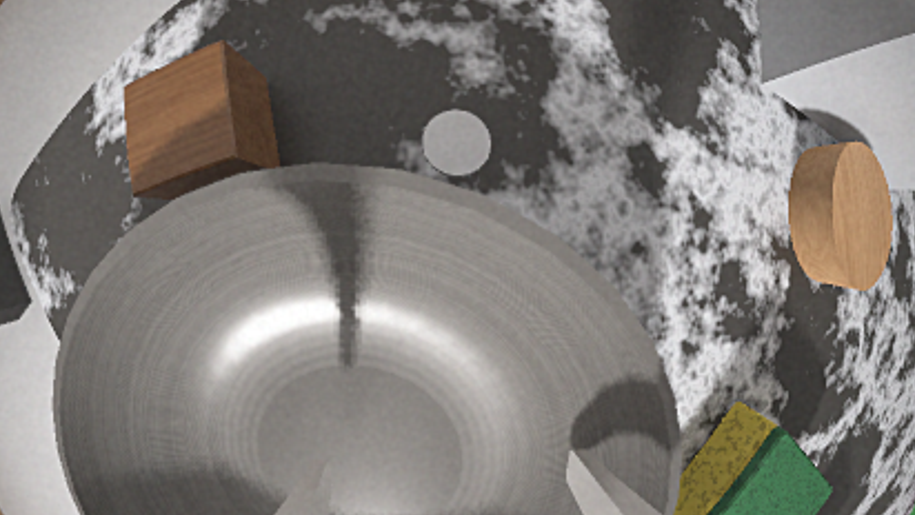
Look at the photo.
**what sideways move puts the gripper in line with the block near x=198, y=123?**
Left by 5.9 centimeters.

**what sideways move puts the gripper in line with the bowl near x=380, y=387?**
Left by 1.9 centimeters.

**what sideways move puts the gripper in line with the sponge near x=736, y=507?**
Right by 9.7 centimeters.

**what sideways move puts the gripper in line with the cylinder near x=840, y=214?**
Right by 13.6 centimeters.

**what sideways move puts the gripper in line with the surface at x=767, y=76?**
Right by 11.9 centimeters.

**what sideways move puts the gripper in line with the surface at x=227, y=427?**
Left by 7.1 centimeters.

